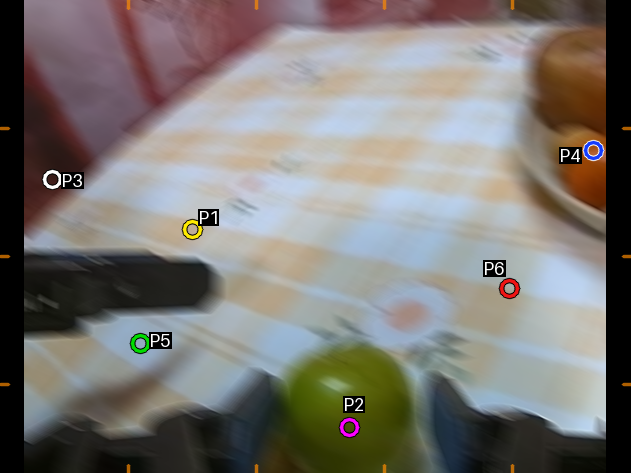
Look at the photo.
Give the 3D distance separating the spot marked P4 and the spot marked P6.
approximately 7.1 cm

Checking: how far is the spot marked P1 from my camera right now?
approximately 35.3 cm

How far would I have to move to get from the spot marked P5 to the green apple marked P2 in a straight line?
approximately 18.6 cm

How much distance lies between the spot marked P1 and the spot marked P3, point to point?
approximately 46.8 cm

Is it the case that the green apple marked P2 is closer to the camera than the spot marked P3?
yes

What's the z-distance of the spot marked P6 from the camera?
approximately 21.8 cm

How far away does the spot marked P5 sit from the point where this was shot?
approximately 28.3 cm

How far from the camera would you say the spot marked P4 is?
approximately 21.0 cm

